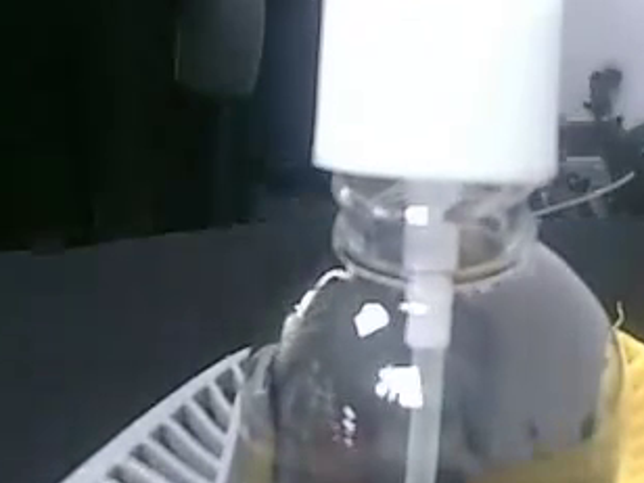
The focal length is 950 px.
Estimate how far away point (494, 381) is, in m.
0.094
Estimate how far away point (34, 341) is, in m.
0.303
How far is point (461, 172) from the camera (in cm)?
9.0
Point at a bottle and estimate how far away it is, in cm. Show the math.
Location: (337, 396)
Endpoints: (245, 435), (615, 435)
Size in the image = 615 - 245 = 370 px
Physical size ~ 4.0 cm
Distance from the camera = focal length * physical size / size in the image = 950 * 4.0 / 370 = 10.3 cm
